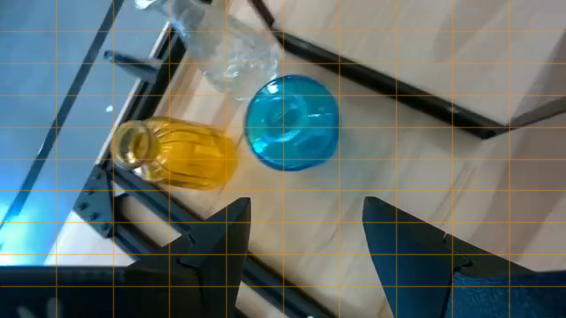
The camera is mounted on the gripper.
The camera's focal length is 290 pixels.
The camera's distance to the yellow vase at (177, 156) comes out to 22 centimeters.
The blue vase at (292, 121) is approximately 7 centimeters in width.
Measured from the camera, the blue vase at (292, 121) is 19 centimeters away.
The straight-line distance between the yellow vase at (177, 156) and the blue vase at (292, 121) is 10 centimeters.
